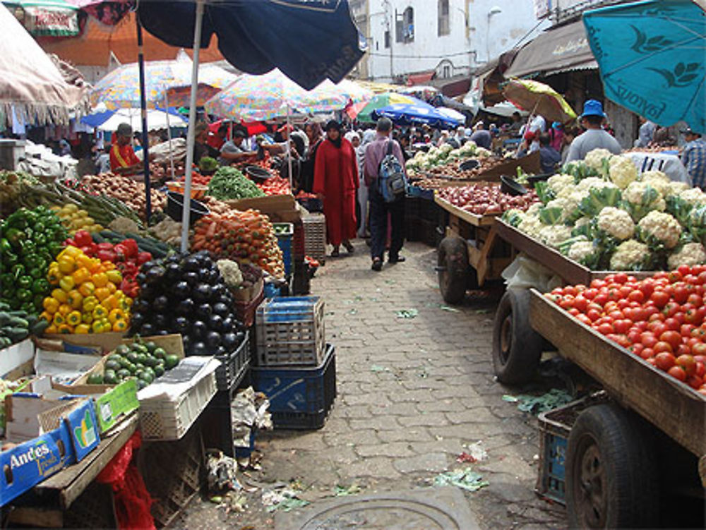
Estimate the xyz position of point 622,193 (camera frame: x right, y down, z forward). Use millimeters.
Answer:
(2377, -629, 6191)

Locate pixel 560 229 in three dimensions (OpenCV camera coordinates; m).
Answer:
(1.88, -0.33, 6.34)

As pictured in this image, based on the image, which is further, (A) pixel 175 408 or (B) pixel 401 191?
(B) pixel 401 191

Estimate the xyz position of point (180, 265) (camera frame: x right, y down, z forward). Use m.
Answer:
(-1.18, 0.00, 4.81)

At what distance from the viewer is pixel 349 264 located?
1200cm

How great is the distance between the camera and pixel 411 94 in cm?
3234

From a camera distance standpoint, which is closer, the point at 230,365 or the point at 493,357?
the point at 230,365

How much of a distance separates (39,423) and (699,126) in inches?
196

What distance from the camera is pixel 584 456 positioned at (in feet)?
12.0

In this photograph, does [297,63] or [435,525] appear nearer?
[435,525]

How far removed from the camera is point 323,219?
10.4 metres

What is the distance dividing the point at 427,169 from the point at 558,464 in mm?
13239

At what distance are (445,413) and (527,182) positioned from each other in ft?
19.7

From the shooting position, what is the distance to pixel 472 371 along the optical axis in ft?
21.2

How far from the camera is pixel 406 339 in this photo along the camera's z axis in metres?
7.55

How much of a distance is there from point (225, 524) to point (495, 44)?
137 feet

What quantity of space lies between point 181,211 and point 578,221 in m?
3.79

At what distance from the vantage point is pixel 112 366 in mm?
4047

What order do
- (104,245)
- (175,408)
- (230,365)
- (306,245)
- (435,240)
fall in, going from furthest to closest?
(435,240)
(306,245)
(104,245)
(230,365)
(175,408)

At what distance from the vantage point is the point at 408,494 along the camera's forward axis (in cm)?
428

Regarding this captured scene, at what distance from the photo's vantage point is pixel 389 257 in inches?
464

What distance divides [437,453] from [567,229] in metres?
2.59

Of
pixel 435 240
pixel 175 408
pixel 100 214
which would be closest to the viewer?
pixel 175 408
